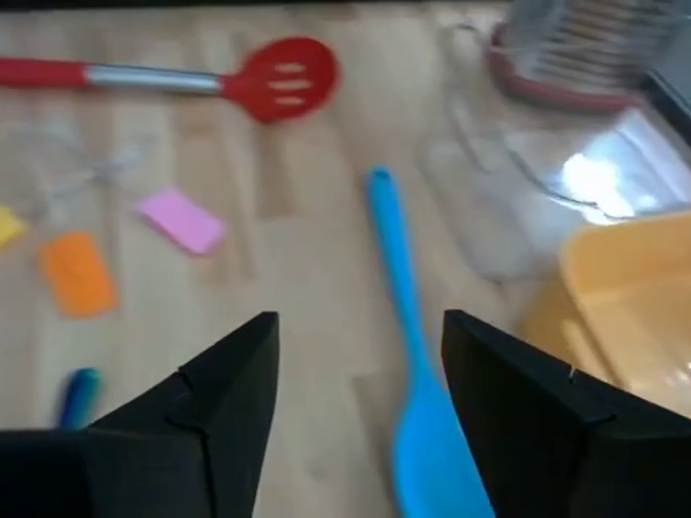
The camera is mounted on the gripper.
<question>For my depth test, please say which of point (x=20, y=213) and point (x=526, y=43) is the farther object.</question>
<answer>point (x=526, y=43)</answer>
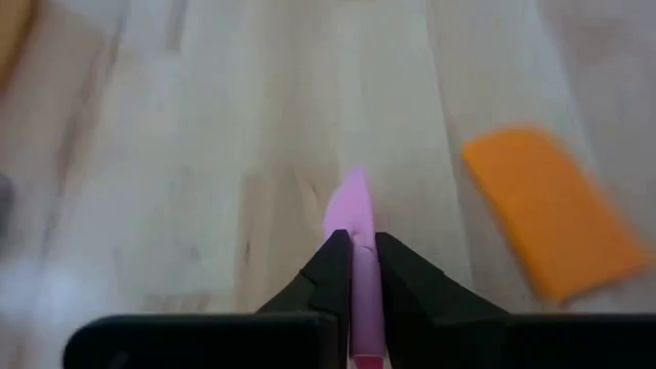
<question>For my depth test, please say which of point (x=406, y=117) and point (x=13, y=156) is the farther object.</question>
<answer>point (x=13, y=156)</answer>
